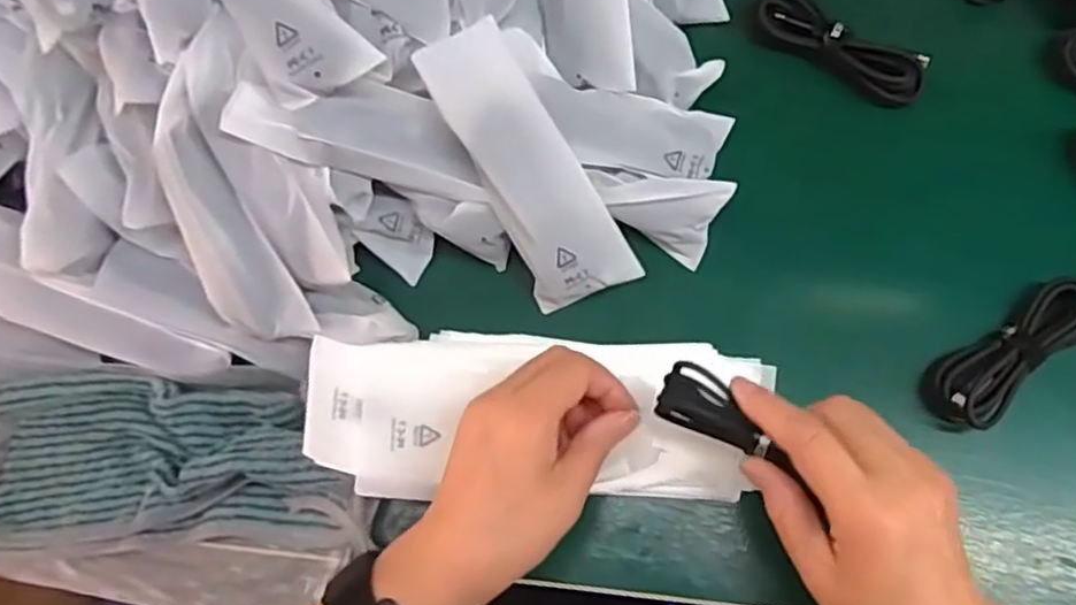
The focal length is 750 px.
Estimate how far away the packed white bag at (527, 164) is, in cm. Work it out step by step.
Edges: (457, 32), (593, 292)
Actual size ≈ 15.8 cm
Size in the image = √((593 - 457)² + (292 - 32)²) = 293 px
Distance from the camera = focal length · actual size / size in the image = 750 · 15.8 / 293 = 40.4 cm
